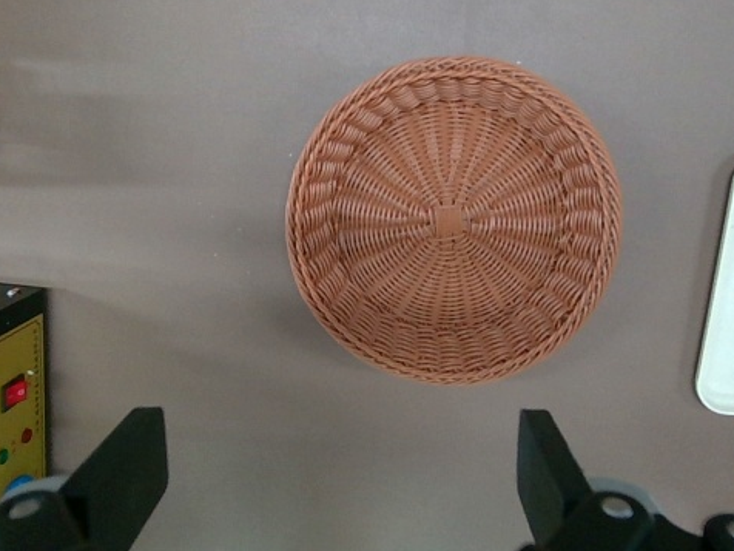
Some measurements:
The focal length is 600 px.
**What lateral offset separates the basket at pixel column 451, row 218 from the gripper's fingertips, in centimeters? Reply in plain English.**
Just about 7.1 centimetres right.

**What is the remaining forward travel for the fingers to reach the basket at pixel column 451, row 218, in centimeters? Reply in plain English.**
The basket at pixel column 451, row 218: 40.4 centimetres.

